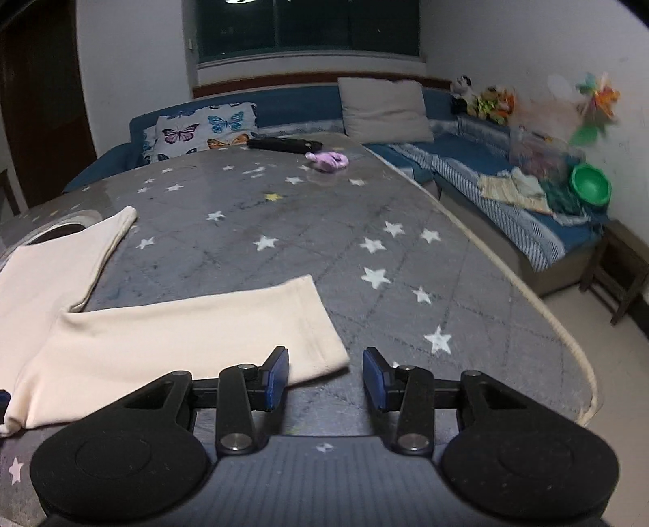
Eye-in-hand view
I want to know how far the spot at <378, 271> is from the camera. [cm] Judging by eye, the spot at <378, 271> is 25 cm from the camera.
distance camera the spot at <448, 81>
[cm] The spot at <448, 81> lies at roughly 204 cm from the camera.
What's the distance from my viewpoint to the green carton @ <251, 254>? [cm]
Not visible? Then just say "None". None
Give a pixel on a grey pillow, and its distance along the optical axis in cm. Not visible? Then just say "None". <385, 110>, 171 cm
Give an estimate of the distance between the spot at <383, 400> and the butterfly pillow @ <203, 134>. [cm]
Not visible? Then just say "None". Between the spot at <383, 400> and the butterfly pillow @ <203, 134>, the distance is 169 cm.
